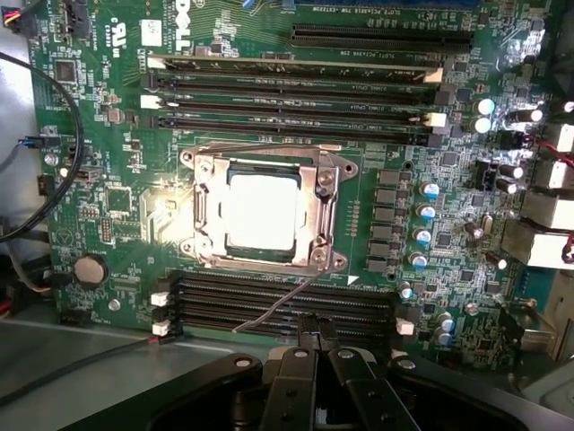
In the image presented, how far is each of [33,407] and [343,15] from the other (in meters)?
0.251

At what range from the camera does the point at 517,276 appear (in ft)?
0.662

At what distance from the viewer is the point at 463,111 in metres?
0.185

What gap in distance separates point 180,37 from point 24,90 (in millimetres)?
117

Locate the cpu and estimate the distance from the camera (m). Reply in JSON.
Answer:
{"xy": [259, 210], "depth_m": 0.201}

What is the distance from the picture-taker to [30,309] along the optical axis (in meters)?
0.247

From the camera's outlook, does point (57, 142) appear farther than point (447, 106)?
Yes

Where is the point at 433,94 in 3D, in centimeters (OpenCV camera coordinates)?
(7.1, -6.0, 16.9)

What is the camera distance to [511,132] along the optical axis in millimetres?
174

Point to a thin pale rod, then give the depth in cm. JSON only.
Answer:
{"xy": [282, 298], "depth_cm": 19.9}

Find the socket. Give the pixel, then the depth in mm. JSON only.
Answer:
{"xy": [327, 216], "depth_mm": 200}

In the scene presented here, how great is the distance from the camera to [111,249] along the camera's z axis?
22.8cm

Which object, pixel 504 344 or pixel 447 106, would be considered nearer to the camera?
pixel 447 106

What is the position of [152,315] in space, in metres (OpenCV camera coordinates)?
(-0.083, 0.059, 0.216)

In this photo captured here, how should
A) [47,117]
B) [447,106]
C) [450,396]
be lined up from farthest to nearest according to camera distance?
[47,117] → [447,106] → [450,396]

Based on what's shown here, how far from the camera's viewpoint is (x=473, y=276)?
8.10 inches

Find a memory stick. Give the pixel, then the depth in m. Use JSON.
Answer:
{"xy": [295, 65], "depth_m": 0.162}

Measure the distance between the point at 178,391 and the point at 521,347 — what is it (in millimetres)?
186

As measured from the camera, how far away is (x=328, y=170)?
0.640 ft

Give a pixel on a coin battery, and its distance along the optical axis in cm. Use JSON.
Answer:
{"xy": [90, 267], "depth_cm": 22.6}

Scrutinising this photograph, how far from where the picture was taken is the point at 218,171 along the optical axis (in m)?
0.200

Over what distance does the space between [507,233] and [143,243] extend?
8.52 inches
